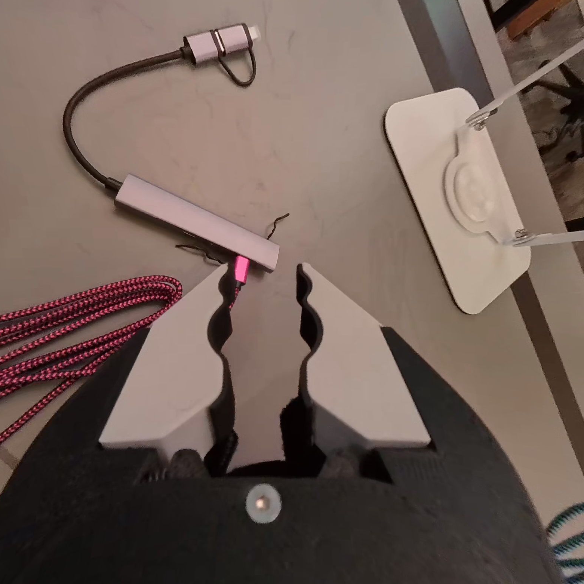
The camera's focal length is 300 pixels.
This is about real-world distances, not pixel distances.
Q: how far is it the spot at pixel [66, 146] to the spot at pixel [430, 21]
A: ~410 millimetres
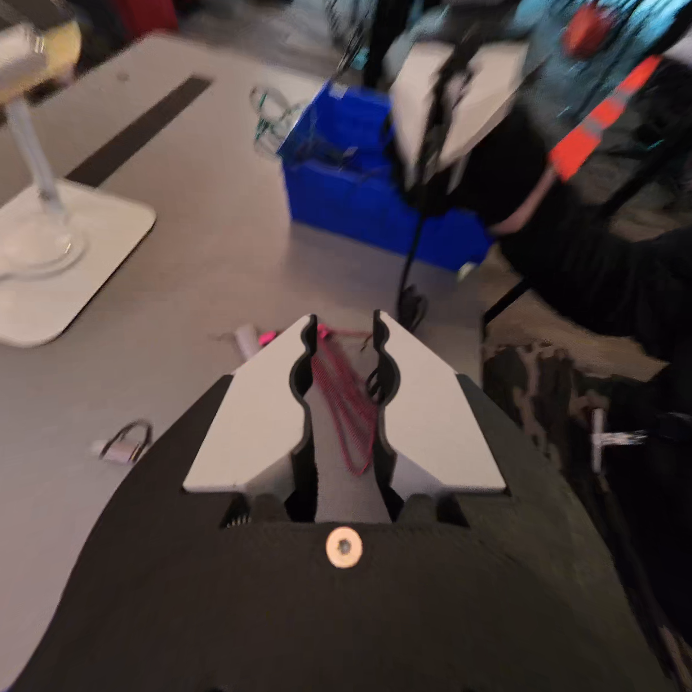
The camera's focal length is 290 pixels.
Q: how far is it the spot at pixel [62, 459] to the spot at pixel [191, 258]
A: ~253 millimetres
